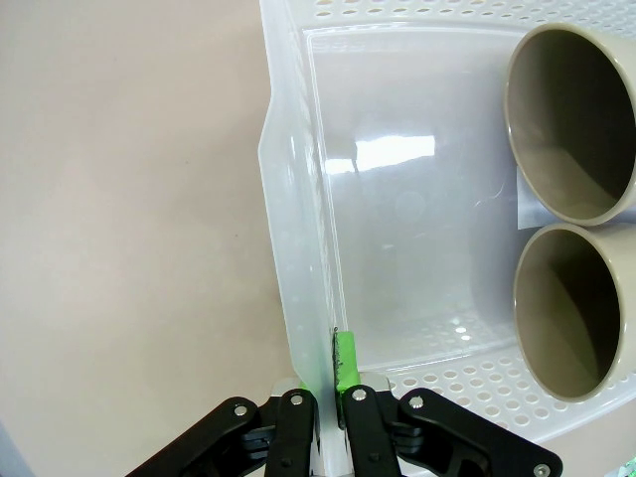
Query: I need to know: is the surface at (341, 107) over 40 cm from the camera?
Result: Nope
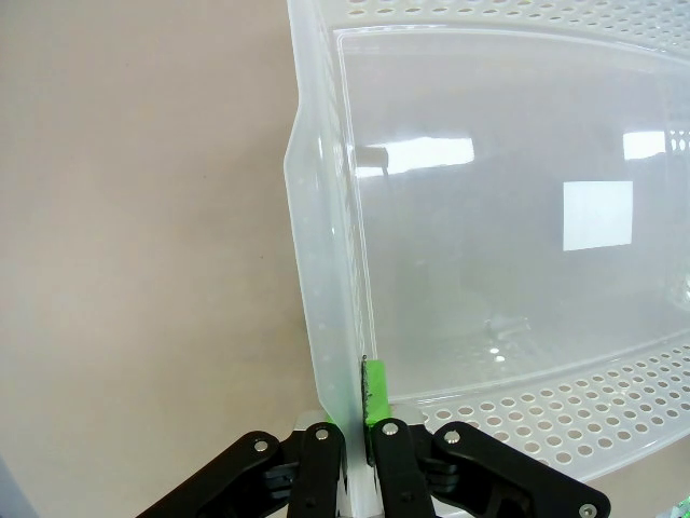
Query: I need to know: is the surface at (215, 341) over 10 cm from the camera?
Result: Yep
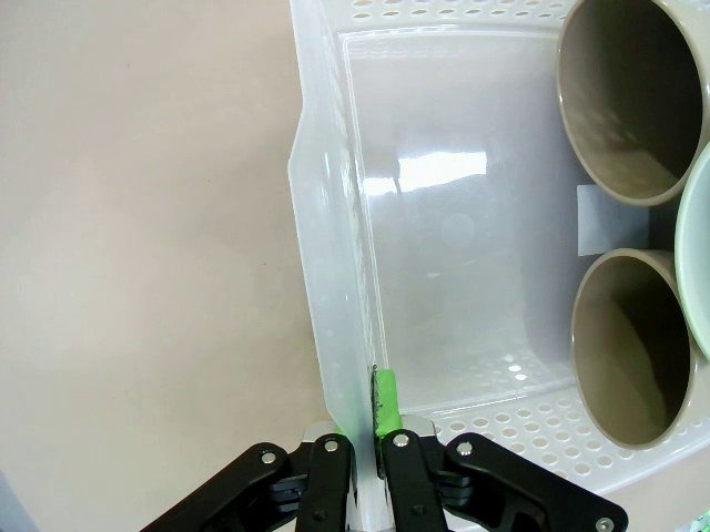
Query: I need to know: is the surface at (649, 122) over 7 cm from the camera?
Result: Yep
